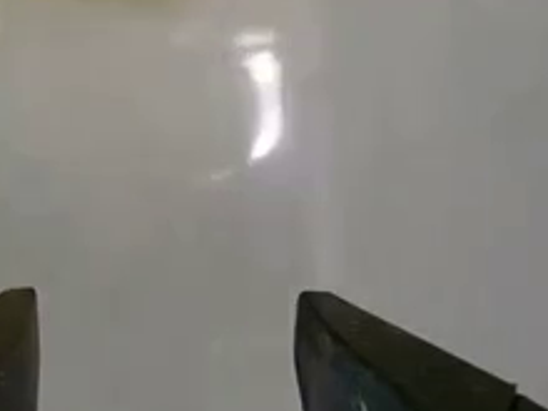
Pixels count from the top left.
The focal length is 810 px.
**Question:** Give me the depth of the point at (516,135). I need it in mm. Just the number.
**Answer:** 273

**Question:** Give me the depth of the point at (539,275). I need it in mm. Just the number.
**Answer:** 276

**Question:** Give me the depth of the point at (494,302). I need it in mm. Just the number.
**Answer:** 274

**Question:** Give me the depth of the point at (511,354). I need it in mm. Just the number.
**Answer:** 275

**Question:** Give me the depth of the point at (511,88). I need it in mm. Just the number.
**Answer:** 272

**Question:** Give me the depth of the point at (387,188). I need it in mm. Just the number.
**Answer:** 266

